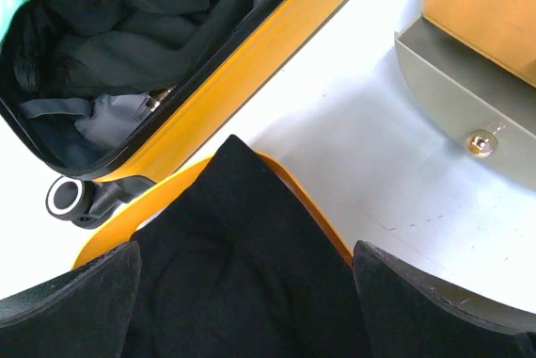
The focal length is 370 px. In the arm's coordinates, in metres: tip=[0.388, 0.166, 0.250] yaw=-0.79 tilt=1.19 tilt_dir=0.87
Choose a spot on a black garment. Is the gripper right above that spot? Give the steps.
Black garment: pixel (247, 338)
Where the gripper would land: (280, 271)
Gap right in the picture: about -0.025 m
Gap up in the picture: about -0.044 m
Picture right, in the arm's axes = (cos(yaw), sin(yaw)) = (cos(-0.79), sin(-0.79)) = (0.704, -0.710)
Picture up, in the arm's axes = (-sin(yaw), cos(yaw)) = (0.710, 0.704)
Move = gap right * picture right + gap up * picture up = -0.025 * (0.704, -0.710) + (-0.044) * (0.710, 0.704) = (-0.049, -0.013) m
Target = tip + move = (0.388, 0.166) + (-0.049, -0.013) = (0.339, 0.153) m
Distance to move = sqrt((-0.049)^2 + (-0.013)^2) = 0.051 m
Lined up (within 0.02 m)? 0.051 >= 0.02, so no
